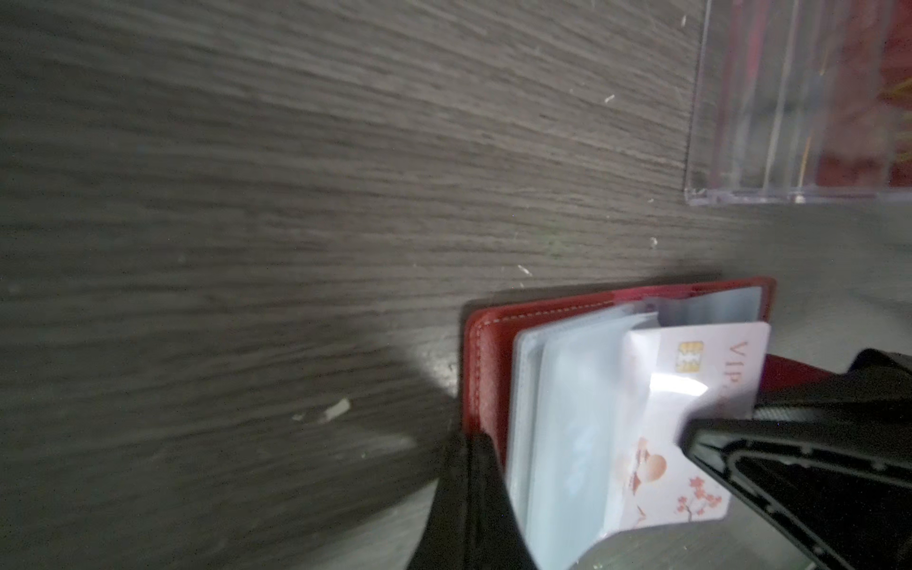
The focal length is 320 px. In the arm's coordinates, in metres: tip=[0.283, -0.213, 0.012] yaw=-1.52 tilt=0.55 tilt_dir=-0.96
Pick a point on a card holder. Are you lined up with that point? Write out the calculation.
Card holder: pixel (486, 375)
Where the gripper would land: (455, 451)
Error right in the image ≈ 0.008 m
Error up in the image ≈ 0.023 m
Image right, in the arm's axes = (cos(yaw), sin(yaw)) = (cos(-1.52), sin(-1.52)) = (0.051, -0.999)
Image up, in the arm's axes = (-sin(yaw), cos(yaw)) = (0.999, 0.051)
Move = error right × image right + error up × image up = 0.008 × (0.051, -0.999) + 0.023 × (0.999, 0.051) = (0.023, -0.007) m
Target = tip + move = (0.283, -0.213) + (0.023, -0.007) = (0.306, -0.220) m
Length of the move = √(0.023² + (-0.007)²) = 0.024 m
Lined up (within 0.02 m)? 0.024 ≥ 0.02, so no
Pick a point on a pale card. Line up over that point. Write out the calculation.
Pale card: pixel (651, 469)
Where the gripper would land: (455, 451)
Error right in the image ≈ 0.075 m
Error up in the image ≈ -0.024 m
Image right, in the arm's axes = (cos(yaw), sin(yaw)) = (cos(-1.52), sin(-1.52)) = (0.051, -0.999)
Image up, in the arm's axes = (-sin(yaw), cos(yaw)) = (0.999, 0.051)
Move = error right × image right + error up × image up = 0.075 × (0.051, -0.999) + (-0.024) × (0.999, 0.051) = (-0.020, -0.076) m
Target = tip + move = (0.283, -0.213) + (-0.020, -0.076) = (0.263, -0.289) m
Length of the move = √((-0.020)² + (-0.076)²) = 0.079 m
Lined up to begin with (within 0.02 m)? 0.079 ≥ 0.02, so no
